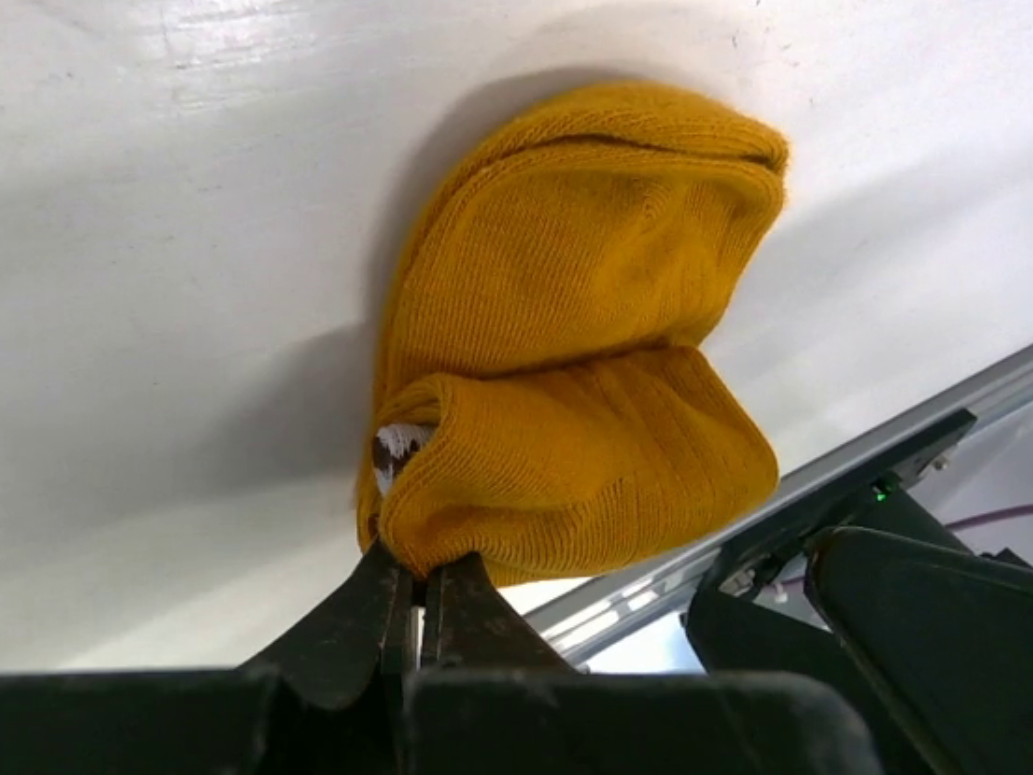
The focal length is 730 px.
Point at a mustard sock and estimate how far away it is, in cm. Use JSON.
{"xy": [578, 254], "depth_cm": 11.2}
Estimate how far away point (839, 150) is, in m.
0.15
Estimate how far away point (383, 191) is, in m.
0.10
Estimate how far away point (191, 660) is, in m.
0.17
